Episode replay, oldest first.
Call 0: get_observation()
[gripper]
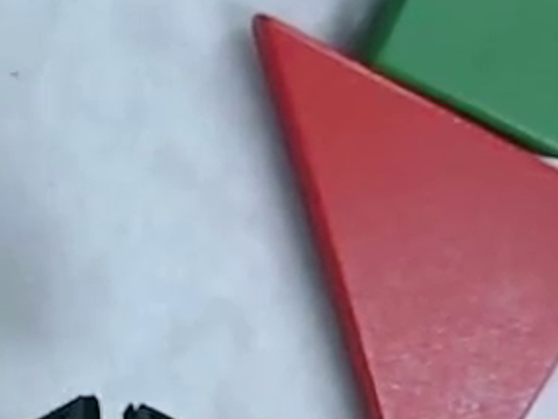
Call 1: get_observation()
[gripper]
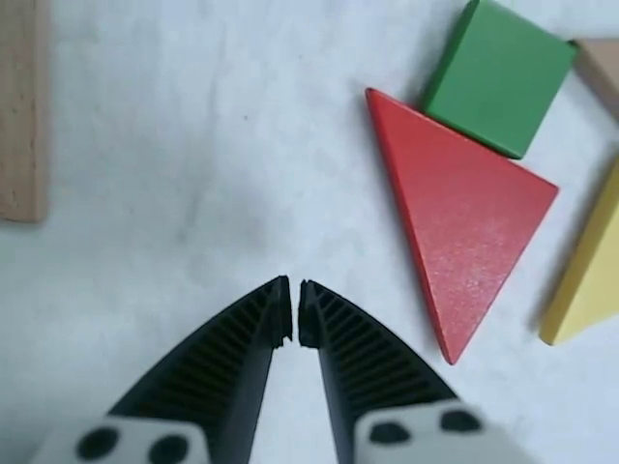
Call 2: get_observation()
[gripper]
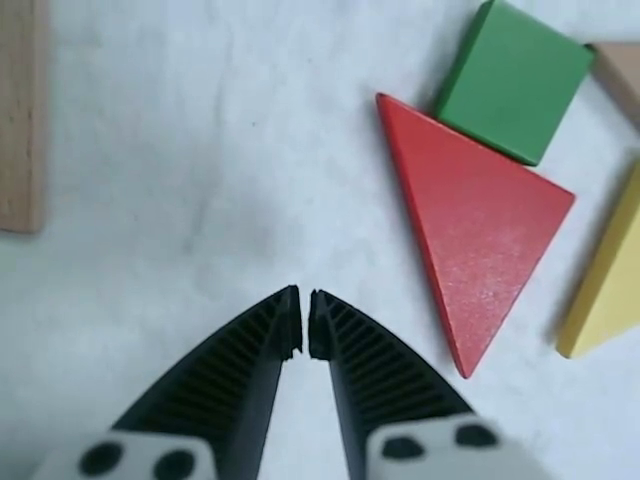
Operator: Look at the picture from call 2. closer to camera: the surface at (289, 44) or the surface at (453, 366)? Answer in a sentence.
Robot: That's the surface at (289, 44).
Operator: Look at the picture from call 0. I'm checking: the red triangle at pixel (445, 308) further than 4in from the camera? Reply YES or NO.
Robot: YES.
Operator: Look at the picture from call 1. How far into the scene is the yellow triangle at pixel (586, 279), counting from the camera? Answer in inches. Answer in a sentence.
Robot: It's 5.8in away.
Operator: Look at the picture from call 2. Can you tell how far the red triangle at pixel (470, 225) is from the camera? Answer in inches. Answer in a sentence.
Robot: That's 5.4in.
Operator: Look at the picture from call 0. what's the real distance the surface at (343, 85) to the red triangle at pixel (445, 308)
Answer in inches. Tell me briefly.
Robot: Just about 1.5in.
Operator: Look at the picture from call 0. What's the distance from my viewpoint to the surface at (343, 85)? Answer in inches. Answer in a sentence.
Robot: The depth is 5.4in.
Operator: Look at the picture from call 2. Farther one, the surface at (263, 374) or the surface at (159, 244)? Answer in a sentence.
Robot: I'd go with the surface at (159, 244).
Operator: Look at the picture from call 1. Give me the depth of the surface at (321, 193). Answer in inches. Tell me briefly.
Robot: Approximately 5.5in.
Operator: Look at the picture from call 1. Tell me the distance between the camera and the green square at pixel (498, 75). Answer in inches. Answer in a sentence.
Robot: It's about 5.1in away.
